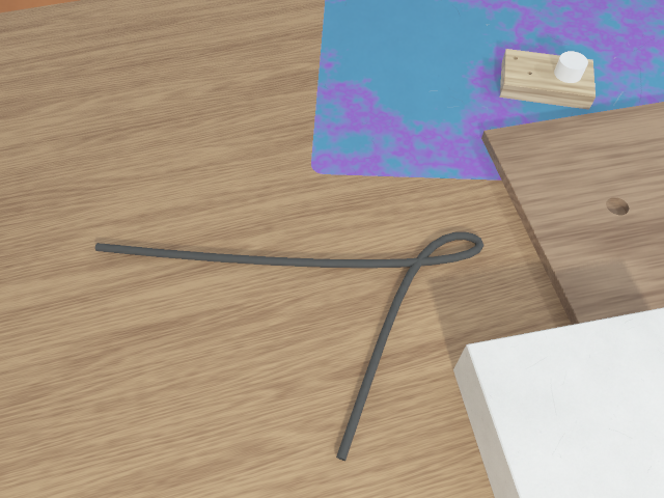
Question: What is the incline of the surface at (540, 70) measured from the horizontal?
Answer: Approximately 0 deg

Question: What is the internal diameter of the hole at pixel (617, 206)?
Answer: Approximately 2 cm

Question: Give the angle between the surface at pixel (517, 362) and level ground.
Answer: Approximately 0 deg

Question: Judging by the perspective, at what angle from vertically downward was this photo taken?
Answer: Approximately 32 deg

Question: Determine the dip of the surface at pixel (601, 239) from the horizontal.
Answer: Approximately 0 deg

